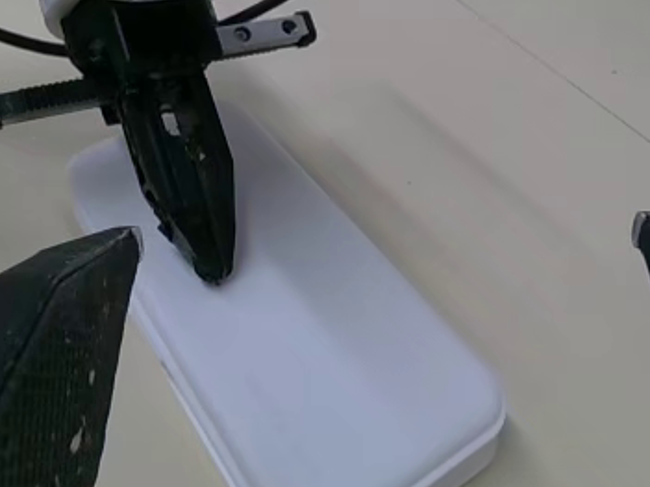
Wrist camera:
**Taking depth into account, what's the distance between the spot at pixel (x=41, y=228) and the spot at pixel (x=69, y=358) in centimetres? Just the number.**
25.8

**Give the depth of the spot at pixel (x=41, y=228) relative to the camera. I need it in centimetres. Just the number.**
31.6

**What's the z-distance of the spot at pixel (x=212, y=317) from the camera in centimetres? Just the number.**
27.8

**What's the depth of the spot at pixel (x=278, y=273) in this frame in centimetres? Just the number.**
29.0

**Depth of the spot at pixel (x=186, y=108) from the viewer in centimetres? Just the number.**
25.9

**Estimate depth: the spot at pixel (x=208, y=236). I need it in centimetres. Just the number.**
26.3

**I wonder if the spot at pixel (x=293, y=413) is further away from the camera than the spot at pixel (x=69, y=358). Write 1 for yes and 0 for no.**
1

